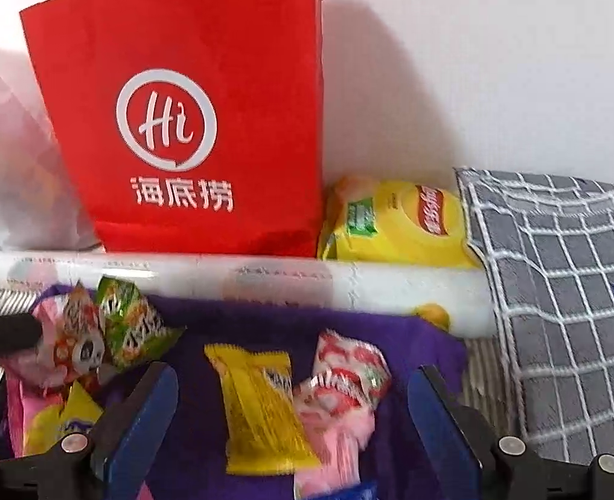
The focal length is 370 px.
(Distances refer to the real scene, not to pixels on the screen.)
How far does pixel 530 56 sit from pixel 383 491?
390 mm

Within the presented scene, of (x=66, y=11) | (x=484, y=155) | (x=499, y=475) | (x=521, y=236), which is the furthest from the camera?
(x=484, y=155)

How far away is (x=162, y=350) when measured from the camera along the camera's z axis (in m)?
0.258

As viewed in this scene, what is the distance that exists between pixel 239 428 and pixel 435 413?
0.140 m

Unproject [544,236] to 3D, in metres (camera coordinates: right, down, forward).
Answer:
(0.214, -0.015, 0.287)

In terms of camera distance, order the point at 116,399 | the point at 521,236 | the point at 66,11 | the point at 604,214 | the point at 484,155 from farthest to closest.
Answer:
the point at 484,155, the point at 604,214, the point at 521,236, the point at 116,399, the point at 66,11

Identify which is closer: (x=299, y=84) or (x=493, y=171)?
(x=299, y=84)

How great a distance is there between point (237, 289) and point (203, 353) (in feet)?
0.188

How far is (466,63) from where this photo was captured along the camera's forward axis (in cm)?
29.9

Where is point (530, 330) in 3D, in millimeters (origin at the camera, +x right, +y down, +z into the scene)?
(149, 51, 211)

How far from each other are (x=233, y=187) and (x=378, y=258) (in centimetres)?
13.4

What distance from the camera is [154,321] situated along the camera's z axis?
0.260 meters

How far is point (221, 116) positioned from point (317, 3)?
10.0cm

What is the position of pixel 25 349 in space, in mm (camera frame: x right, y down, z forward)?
(-111, 37, 112)

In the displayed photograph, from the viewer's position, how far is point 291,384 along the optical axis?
0.254 meters

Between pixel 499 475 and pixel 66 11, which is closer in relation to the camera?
pixel 499 475

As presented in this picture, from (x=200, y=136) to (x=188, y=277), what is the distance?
108mm

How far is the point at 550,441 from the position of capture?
173mm

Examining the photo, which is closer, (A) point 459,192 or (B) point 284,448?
(B) point 284,448

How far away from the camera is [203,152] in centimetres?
26.1

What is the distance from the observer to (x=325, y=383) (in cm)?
24.0

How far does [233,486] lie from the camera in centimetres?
20.1

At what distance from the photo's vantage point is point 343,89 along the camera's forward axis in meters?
0.334
